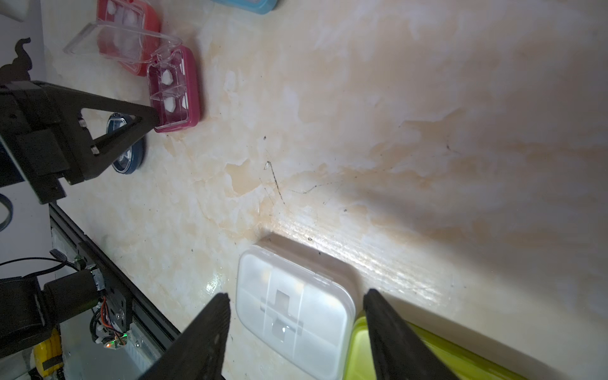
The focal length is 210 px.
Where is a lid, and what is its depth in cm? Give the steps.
Position in the image: (294, 307)
Edge pixels: (236, 288), (348, 340)
Apparent size = sqrt((348 - 236)**2 + (340 - 288)**2) = 123 px
Real size ~ 9.7 cm
Distance from the camera = focal length * real size / apparent size = 210 * 9.7 / 123 = 16.6 cm
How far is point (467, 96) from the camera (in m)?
0.11
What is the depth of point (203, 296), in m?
0.24
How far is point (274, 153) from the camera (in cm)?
17.6
